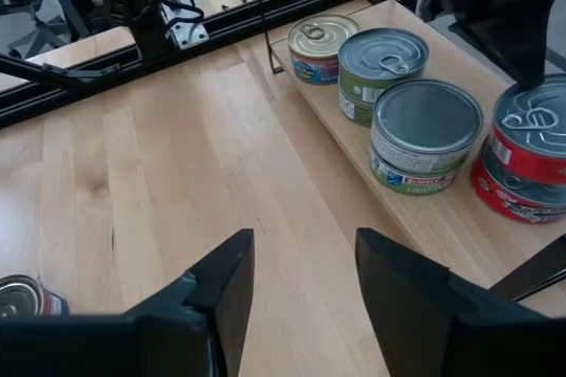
What's the fingertip-to-target distance if the target is the plain-lidded tin @ (x=548, y=129)?
a) 238 mm
b) 370 mm
a
What distance is the red-sided can @ (x=537, y=203) from the camera at?
a) 123 mm
b) 263 mm
b
How far is the fingertip position from the gold-lidded can @ (x=15, y=296)?
a) 98 mm
b) 182 mm
c) 340 mm
c
The distance from the gripper fingertips to the silver lid @ (x=383, y=53) is what?
a) 143 mm
b) 290 mm
b
what sideways move puts the gripper in line with the red-sided can @ (x=537, y=203)?
a) 199 mm left
b) 199 mm right
b
